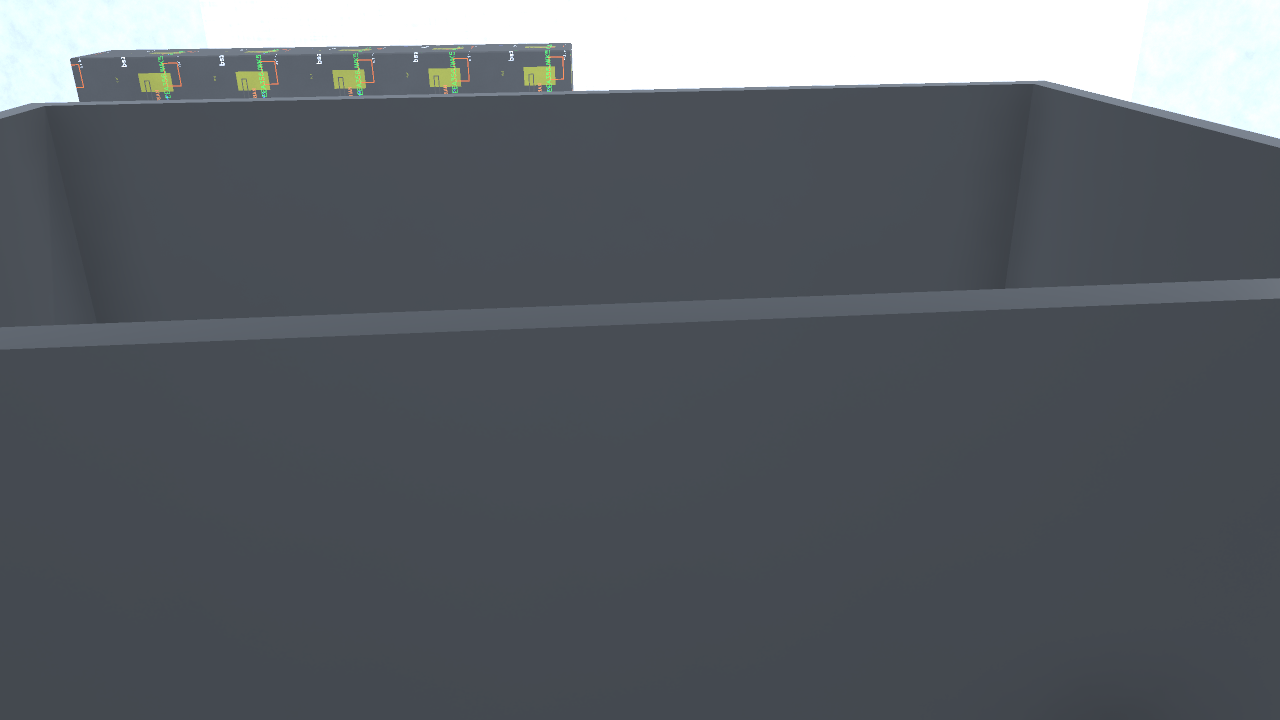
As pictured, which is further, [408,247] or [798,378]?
[408,247]

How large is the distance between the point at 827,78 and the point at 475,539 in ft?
2.341

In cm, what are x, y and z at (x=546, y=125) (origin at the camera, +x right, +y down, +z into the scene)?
(-5.5, -13.8, 56.9)

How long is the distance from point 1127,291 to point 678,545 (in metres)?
0.120

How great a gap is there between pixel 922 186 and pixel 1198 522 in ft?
1.287

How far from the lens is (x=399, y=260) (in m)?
0.593

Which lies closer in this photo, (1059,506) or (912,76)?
(1059,506)

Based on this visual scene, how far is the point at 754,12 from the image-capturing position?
0.830 meters

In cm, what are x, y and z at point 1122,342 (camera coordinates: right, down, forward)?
(11.0, -0.4, 22.1)

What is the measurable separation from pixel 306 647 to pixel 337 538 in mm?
32

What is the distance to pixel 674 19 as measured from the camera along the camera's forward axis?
836mm

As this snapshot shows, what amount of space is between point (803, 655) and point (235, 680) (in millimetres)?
140

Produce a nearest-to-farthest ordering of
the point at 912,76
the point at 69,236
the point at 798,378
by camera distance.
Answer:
the point at 798,378 < the point at 69,236 < the point at 912,76

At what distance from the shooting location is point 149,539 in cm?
21.9

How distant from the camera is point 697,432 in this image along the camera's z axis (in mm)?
220

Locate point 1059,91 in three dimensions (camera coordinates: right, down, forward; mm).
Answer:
(240, -154, 554)

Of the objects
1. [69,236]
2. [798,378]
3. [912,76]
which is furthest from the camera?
[912,76]

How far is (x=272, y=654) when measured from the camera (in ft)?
0.766

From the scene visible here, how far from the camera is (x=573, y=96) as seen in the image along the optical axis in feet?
1.852

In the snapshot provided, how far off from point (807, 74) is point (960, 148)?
28.3 cm

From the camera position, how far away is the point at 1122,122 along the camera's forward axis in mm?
494

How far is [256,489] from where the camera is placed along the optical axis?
21.6cm
